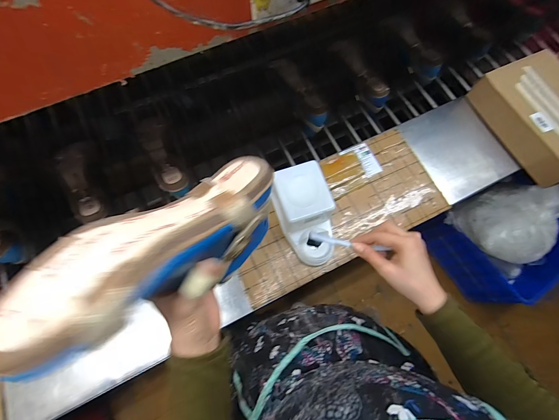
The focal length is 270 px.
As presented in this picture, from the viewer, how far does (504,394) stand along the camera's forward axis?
0.997ft

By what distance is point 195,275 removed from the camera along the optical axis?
0.738ft

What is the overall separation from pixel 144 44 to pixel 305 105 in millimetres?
506

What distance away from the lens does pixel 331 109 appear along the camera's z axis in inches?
42.18

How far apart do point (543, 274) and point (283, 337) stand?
4.645ft

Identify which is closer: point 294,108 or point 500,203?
point 294,108

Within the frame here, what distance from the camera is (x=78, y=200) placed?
608mm

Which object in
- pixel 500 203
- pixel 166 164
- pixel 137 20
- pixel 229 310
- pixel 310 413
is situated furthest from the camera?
pixel 500 203

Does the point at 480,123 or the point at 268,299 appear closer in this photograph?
the point at 268,299

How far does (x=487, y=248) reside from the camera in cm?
98.9

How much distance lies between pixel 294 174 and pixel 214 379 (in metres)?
0.361

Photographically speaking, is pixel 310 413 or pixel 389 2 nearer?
pixel 310 413

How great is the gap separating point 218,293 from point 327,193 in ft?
0.962

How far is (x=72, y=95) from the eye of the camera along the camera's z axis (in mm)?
272

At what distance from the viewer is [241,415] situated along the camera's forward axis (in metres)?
0.356

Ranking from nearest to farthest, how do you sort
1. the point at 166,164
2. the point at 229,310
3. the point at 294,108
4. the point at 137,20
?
1. the point at 137,20
2. the point at 229,310
3. the point at 166,164
4. the point at 294,108

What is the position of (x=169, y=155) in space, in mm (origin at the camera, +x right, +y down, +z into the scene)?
(-262, -131, 653)

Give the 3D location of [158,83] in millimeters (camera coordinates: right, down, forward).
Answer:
(-355, -372, 803)

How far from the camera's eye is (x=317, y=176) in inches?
20.79

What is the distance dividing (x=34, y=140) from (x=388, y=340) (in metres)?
0.991

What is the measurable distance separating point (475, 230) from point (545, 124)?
472 mm

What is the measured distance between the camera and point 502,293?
1132 mm

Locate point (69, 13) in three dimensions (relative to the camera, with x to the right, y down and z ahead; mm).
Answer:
(-159, -149, 207)
